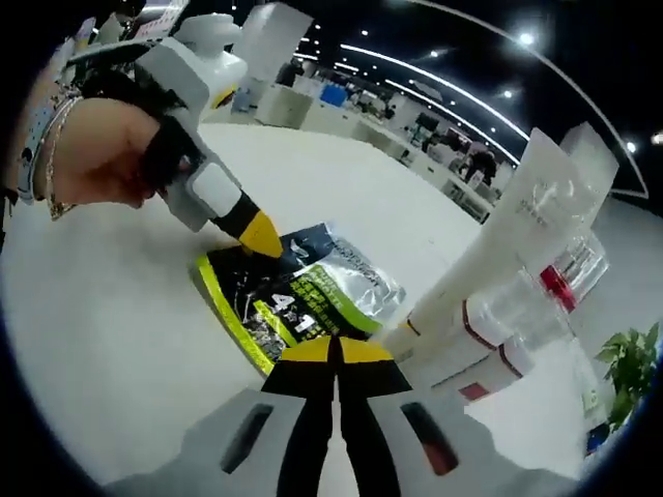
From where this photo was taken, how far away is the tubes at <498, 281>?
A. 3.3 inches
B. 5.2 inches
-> A
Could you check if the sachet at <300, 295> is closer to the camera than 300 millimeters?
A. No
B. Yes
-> B
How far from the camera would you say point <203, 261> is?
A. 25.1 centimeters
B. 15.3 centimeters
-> B
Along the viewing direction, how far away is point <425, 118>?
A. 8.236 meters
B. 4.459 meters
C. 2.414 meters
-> B
